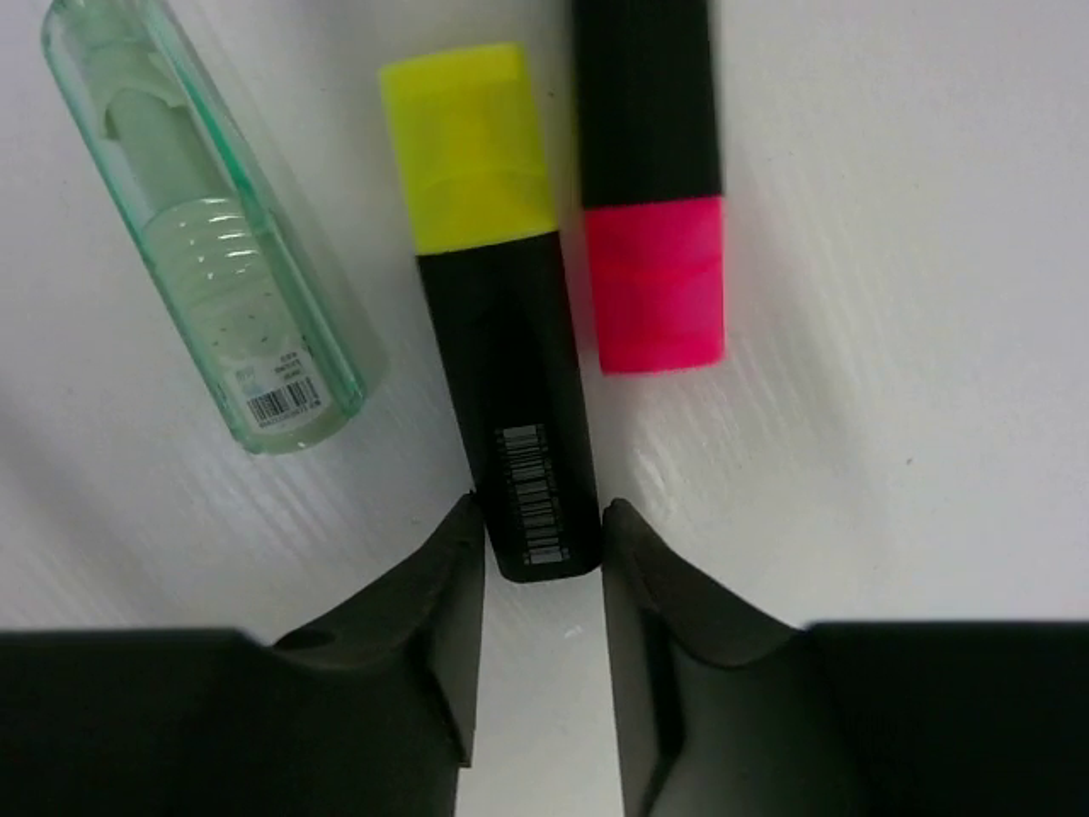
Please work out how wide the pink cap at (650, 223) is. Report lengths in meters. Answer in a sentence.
Measured across, the pink cap at (650, 223) comes to 0.026 meters.
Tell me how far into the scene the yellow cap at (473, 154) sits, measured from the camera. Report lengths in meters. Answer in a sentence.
The z-distance from the camera to the yellow cap at (473, 154) is 0.112 meters.
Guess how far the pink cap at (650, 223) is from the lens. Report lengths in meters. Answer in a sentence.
The distance between the lens and the pink cap at (650, 223) is 0.121 meters.
